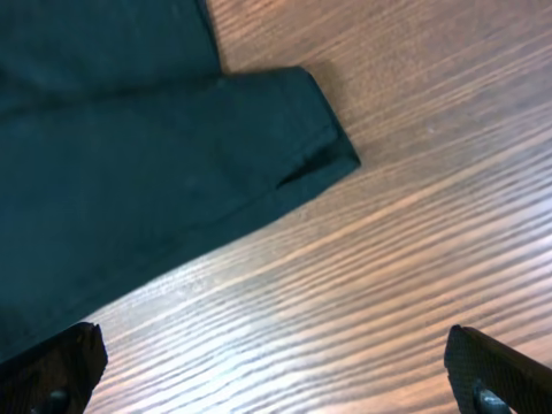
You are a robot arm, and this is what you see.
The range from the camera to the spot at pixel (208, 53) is twenty-one centimetres.
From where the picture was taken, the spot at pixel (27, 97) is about twenty-three centimetres away.
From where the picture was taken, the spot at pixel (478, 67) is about nineteen centimetres away.
